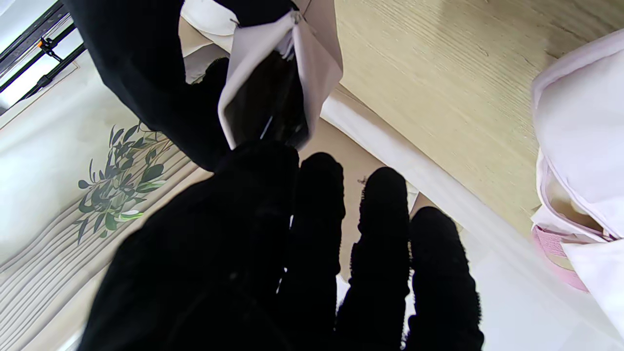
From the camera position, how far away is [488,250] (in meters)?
0.435

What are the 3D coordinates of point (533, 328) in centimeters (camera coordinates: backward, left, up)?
(-39.2, -34.7, -22.1)

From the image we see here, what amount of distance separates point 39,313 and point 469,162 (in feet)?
2.648

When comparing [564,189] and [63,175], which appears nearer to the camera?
[564,189]

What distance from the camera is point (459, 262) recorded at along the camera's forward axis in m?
0.107

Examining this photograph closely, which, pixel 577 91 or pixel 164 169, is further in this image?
pixel 164 169

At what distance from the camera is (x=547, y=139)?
184 mm

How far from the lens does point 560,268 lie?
1.269ft

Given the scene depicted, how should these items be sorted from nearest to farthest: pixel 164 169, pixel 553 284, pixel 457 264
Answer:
pixel 457 264 < pixel 553 284 < pixel 164 169

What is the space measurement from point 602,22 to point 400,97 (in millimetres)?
270

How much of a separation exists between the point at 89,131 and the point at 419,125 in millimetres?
745

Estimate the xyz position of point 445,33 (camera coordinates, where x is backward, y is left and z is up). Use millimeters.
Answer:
(-283, -154, 157)

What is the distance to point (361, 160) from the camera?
1.709 feet

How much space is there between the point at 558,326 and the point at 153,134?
821 millimetres

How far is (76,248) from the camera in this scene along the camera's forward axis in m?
0.522

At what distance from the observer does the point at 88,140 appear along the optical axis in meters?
0.634

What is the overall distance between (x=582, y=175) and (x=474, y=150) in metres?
0.206

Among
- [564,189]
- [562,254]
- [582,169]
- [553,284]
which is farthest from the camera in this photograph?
[553,284]

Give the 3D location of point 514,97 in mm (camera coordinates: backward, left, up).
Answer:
(-276, -223, 86)

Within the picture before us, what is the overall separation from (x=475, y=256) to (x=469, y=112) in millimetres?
241

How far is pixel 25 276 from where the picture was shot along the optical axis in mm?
516

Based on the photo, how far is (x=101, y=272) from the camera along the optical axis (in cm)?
49.7

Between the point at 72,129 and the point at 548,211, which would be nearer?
the point at 548,211
